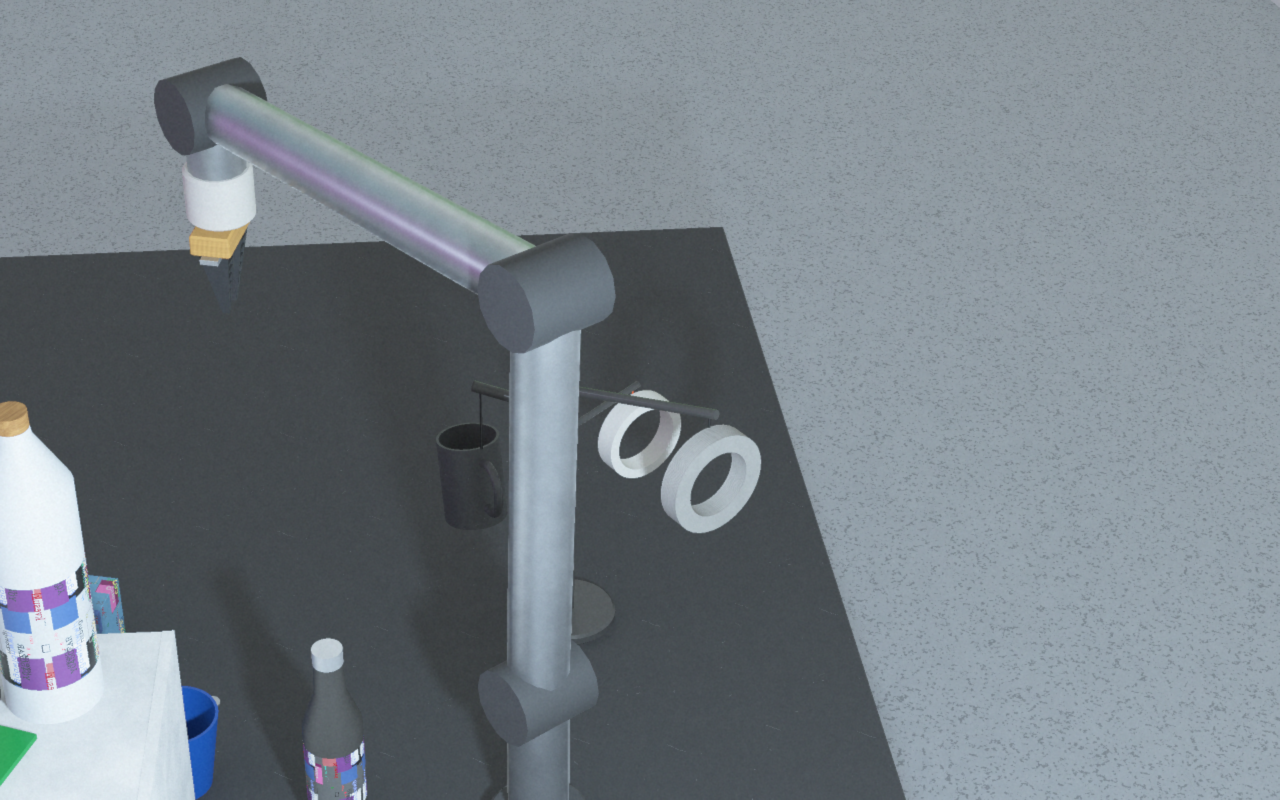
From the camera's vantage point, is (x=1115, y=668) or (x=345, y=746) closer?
(x=345, y=746)

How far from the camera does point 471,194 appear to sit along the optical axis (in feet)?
15.830

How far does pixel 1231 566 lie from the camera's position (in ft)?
12.442

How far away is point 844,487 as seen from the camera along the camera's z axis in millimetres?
3956

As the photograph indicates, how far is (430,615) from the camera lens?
8.244 ft

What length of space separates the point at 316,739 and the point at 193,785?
0.187 m

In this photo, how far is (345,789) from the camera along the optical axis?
7.142 feet

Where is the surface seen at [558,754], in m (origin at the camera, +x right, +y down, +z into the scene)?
(-0.080, 0.346, 2.135)

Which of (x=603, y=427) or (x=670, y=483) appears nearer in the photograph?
(x=670, y=483)

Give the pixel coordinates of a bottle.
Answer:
(332,731)

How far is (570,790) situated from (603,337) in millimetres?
917

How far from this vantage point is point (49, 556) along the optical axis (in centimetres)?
187.1

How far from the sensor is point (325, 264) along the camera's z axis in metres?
3.157

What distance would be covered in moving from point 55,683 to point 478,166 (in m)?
3.093

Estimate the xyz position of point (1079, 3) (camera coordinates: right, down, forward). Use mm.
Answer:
(1158, -1045, 5764)

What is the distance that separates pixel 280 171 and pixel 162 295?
104.3cm

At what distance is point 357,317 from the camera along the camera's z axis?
3040 mm
